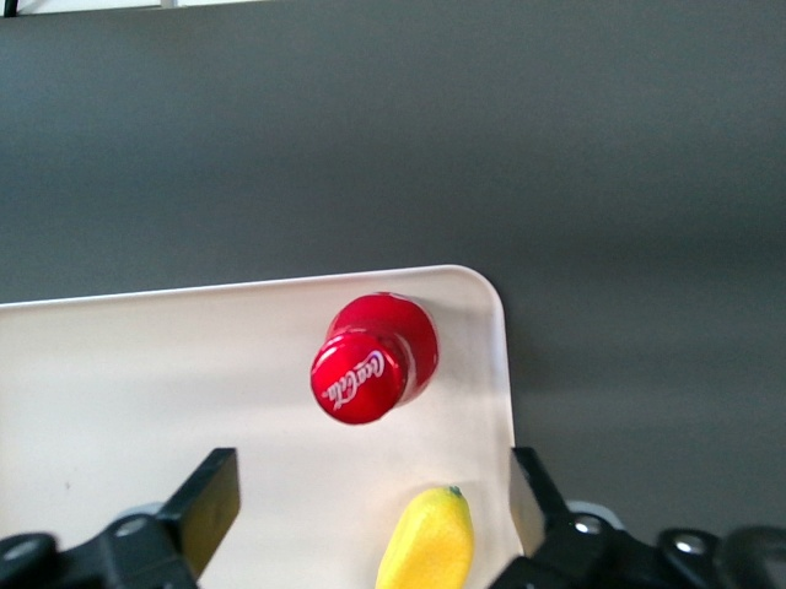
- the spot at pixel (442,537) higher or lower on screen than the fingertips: lower
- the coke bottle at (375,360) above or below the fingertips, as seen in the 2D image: above
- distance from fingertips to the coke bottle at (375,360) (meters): 0.040
